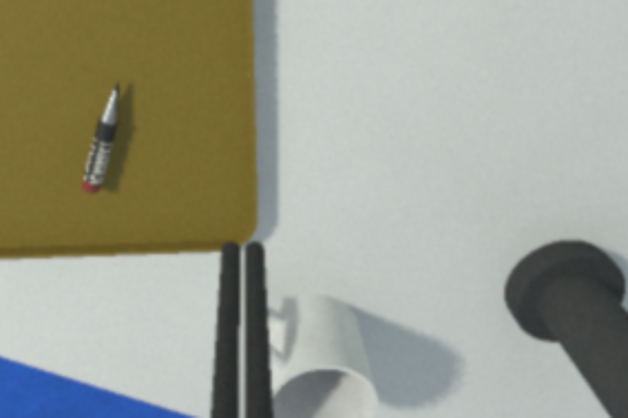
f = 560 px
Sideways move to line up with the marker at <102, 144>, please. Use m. Left by 0.098m
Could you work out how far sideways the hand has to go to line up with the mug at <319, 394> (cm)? Right by 5.9cm
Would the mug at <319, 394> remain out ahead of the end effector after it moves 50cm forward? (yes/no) No
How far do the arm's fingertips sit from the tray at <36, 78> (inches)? 11.1in
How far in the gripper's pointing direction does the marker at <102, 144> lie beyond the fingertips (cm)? 22.8cm
